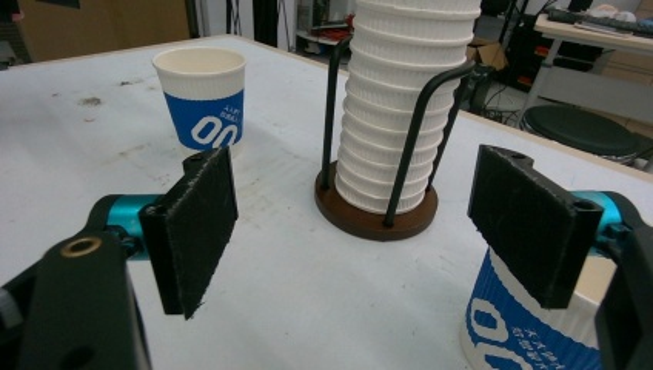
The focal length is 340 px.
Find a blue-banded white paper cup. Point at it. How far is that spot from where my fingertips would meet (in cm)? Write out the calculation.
Where the fingertips would meet: at (353, 203), depth ~ 11.2 cm
Blue-banded white paper cup: at (216, 124), depth ~ 29.5 cm
Ahead = object depth - fingertip depth = 29.5 - 11.2 = 18.3 cm
Right of the fingertips ~ -10.6 cm
Down from the fingertips ~ -6.0 cm
Distance = sqrt(ahead**2 + right**2 + down**2) = sqrt(18.3**2 + (-10.6)**2 + (-6.0)**2) = 22.0 cm
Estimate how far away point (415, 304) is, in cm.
21.5
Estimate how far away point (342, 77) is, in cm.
55.3
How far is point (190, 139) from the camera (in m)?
0.30
